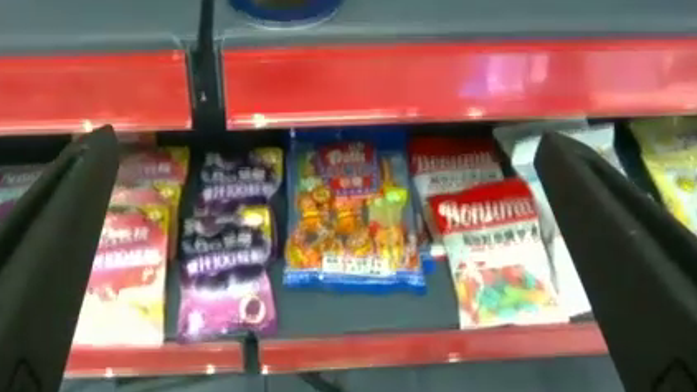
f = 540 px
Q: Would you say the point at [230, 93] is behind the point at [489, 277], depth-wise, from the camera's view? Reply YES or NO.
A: NO
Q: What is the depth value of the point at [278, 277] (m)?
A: 0.600
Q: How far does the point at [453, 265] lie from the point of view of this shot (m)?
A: 0.625
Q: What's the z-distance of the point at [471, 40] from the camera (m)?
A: 0.267
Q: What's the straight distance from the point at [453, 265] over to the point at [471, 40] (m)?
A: 0.393
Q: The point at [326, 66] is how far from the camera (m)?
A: 0.257
